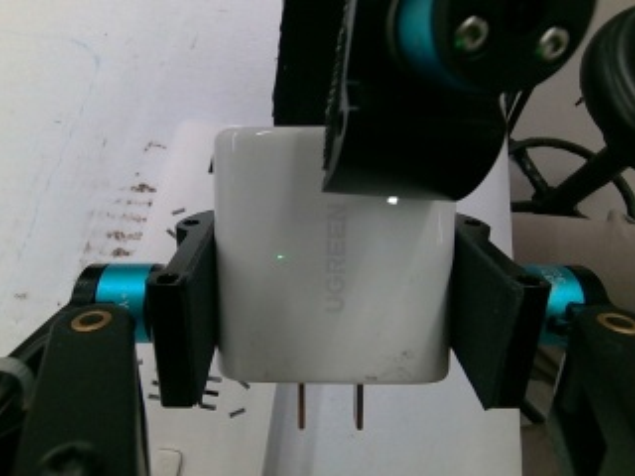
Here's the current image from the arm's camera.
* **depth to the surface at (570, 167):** 42.4 inches
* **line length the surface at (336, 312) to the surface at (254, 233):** 0.8 inches
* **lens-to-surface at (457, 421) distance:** 9.2 inches
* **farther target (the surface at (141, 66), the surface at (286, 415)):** the surface at (141, 66)
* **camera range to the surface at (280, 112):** 5.2 inches
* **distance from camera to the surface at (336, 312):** 3.1 inches
